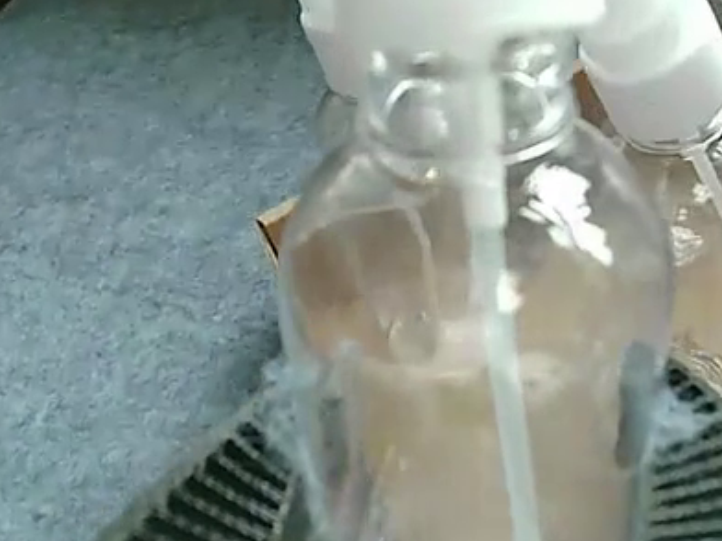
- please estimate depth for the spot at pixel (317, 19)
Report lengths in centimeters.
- Roughly 17.2 cm.
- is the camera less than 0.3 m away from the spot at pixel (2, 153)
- No.
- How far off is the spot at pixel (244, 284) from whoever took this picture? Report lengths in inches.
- Maybe 11.9 in.
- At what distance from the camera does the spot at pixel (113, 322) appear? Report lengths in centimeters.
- I'd say 30.7 cm.
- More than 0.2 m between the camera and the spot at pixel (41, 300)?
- Yes.
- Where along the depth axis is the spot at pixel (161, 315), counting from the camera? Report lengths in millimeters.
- The depth is 304 mm.
